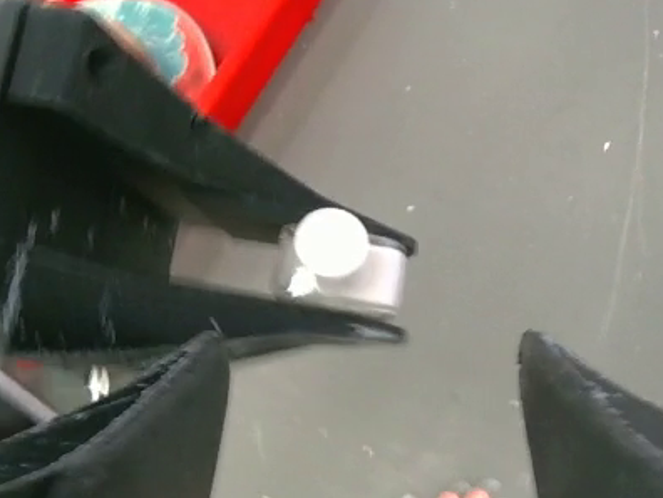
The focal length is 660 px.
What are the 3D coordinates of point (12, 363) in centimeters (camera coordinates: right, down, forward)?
(-6.0, 2.2, 12.9)

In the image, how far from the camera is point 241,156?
0.17 m

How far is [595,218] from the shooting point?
1.582 ft

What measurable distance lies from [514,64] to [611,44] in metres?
0.08

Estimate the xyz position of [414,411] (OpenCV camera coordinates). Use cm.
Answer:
(6.1, 11.9, 47.7)

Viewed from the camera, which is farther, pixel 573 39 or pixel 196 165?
pixel 573 39

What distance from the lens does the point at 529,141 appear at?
1.679 feet

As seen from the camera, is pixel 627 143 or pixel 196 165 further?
pixel 627 143

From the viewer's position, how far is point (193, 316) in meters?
0.16

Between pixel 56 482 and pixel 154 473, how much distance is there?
1.16 inches

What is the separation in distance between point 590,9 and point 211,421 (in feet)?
1.71

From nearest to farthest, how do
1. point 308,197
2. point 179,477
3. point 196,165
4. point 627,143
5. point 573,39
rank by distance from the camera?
point 179,477
point 196,165
point 308,197
point 627,143
point 573,39

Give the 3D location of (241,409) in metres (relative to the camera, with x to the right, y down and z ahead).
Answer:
(-0.068, 0.123, 0.510)

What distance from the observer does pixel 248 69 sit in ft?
1.76

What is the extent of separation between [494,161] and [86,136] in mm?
410

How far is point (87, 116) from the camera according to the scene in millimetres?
138

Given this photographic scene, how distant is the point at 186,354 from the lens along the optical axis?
5.04 inches

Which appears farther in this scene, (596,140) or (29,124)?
(596,140)

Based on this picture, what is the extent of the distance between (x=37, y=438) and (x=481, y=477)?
413mm

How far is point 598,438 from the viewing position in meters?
0.09

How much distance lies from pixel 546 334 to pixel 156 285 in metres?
0.38

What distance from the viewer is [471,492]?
1.473ft

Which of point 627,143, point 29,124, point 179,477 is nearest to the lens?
point 179,477
